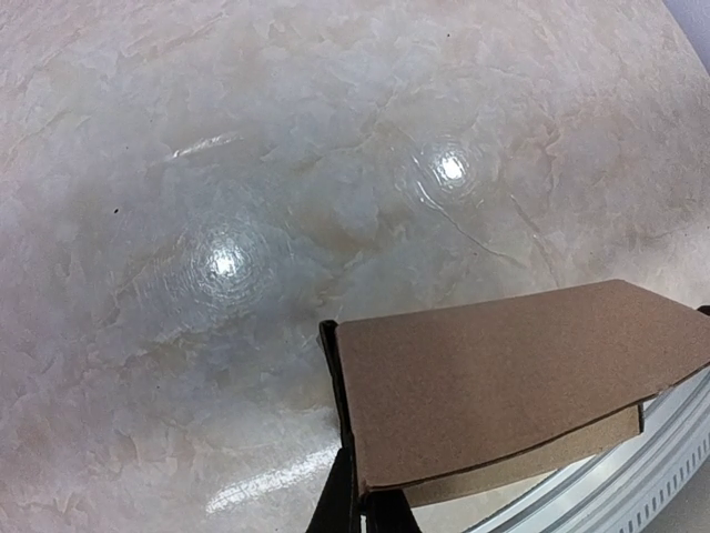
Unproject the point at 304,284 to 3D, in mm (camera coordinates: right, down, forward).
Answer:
(-28, 9, 212)

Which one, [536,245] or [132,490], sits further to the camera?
[536,245]

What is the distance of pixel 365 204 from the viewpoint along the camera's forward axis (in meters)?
0.22

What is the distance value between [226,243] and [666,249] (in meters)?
0.34

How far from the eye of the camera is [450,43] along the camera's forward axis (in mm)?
250

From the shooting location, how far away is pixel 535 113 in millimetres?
254

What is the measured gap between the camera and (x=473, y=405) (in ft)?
0.24

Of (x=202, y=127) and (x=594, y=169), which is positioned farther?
(x=594, y=169)

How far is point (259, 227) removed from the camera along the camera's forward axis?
212 millimetres

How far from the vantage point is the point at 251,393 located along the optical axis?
200mm

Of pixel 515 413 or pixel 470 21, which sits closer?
pixel 515 413

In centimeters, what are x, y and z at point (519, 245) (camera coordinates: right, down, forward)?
(10.5, -1.4, 23.7)

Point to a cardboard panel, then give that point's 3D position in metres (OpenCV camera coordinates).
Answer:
(499, 379), at (0.032, 0.025, 0.080)

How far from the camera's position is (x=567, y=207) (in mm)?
247

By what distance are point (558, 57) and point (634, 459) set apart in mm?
337

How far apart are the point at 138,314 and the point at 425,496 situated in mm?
174

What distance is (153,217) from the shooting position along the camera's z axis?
0.667ft

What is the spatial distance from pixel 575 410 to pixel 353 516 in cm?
4.8
